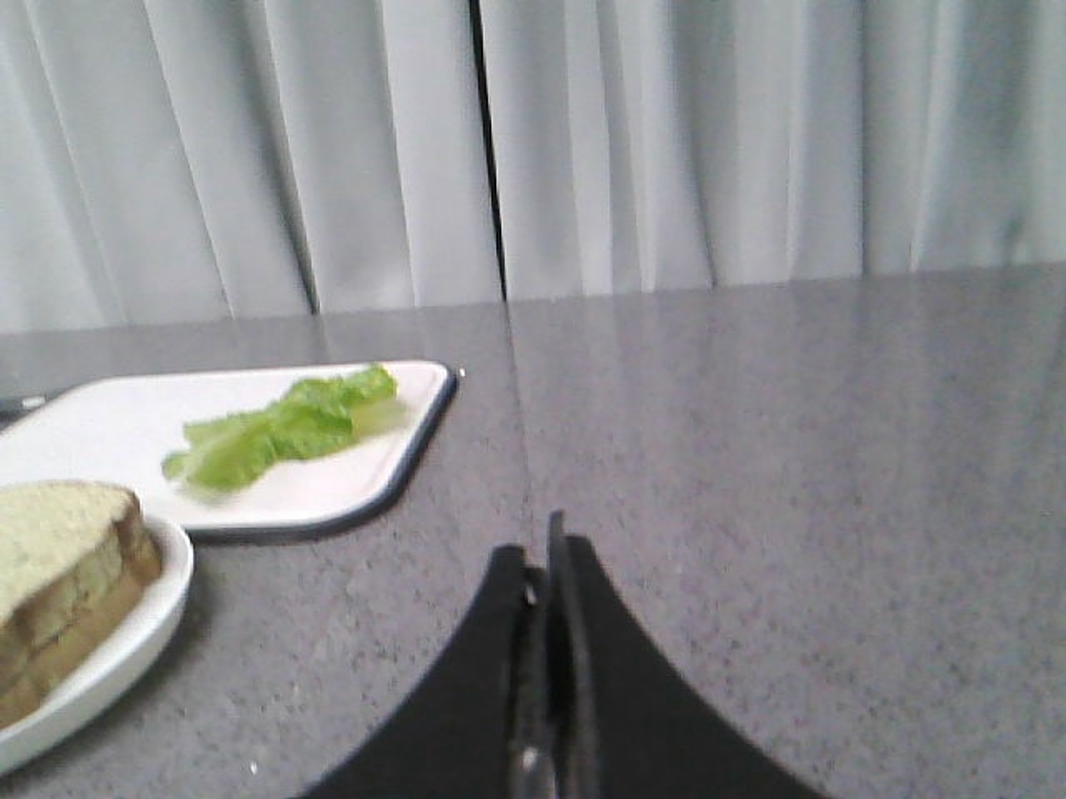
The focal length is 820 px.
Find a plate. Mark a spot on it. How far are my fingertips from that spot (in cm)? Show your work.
Where the fingertips would meet: pixel (548, 605), depth ≈ 11.7 cm
Plate: pixel (45, 728), depth ≈ 27.7 cm
Ahead = object depth − fingertip depth = 27.7 − 11.7 = 16.0 cm
Right of the fingertips ≈ -16.4 cm
Down from the fingertips ≈ 8.5 cm
Distance = √(ahead² + right² + down²) = √(16.0² + (-16.4)² + 8.5²) = 24.4 cm
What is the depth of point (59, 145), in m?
0.784
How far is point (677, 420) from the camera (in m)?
0.499
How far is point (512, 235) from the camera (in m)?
0.777
